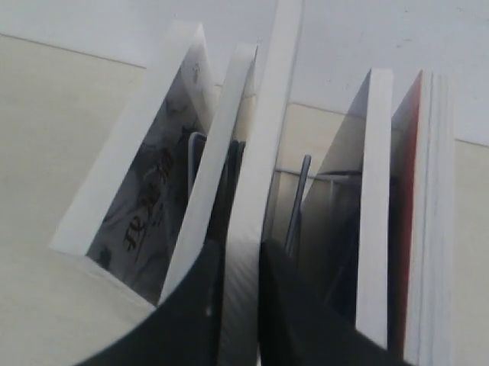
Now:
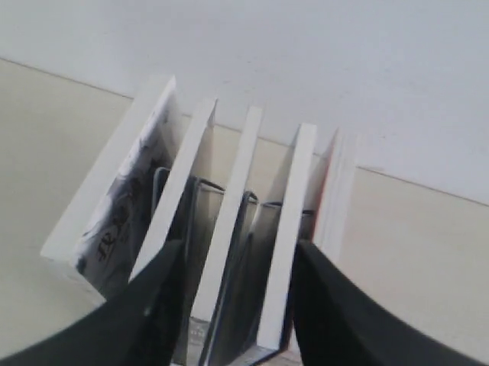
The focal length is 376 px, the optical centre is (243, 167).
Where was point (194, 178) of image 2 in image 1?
[237, 143]
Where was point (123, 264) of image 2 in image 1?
[157, 252]
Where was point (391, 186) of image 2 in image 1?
[461, 150]
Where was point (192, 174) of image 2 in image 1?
[234, 141]
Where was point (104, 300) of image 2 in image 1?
[137, 295]
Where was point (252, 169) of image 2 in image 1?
[295, 138]
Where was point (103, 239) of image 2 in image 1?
[131, 225]
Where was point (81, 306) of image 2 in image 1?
[117, 296]
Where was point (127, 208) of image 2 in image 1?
[157, 186]
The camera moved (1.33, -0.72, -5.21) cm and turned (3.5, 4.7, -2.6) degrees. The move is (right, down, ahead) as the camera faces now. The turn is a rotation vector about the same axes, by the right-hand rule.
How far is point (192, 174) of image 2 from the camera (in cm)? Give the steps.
In image 1: (234, 141)
Lens distortion: small
Corrected for the turn = (234, 141) rotated by (-3.5, -4.7, 2.6) degrees = (204, 163)
Disparity in x = 204 - 192 = 12 px
Pixels from centre = 204 - 243 = -39 px
Depth = (focal length * move right - pixels from centre * move ahead) / disparity = (376 * 1.33 - (-39) * (-5.21)) / 12 = (500.08 - 203.19) / 12 = 296.89 / 12 = 24.7 cm
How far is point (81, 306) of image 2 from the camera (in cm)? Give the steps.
In image 1: (117, 296)
Lens distortion: small
Corrected for the turn = (117, 296) rotated by (-3.5, -4.7, 2.6) degrees = (72, 320)
Disparity in y = 320 - 306 = 14 px
Pixels from centre = 320 - 167 = 153 px
Depth = (focal length * move down - pixels from centre * move ahead) / disparity = (376 * (-0.72) - 153 * (-5.21)) / 14 = (-270.72 - (-797.13)) / 14 = 526.41 / 14 = 37.6 cm
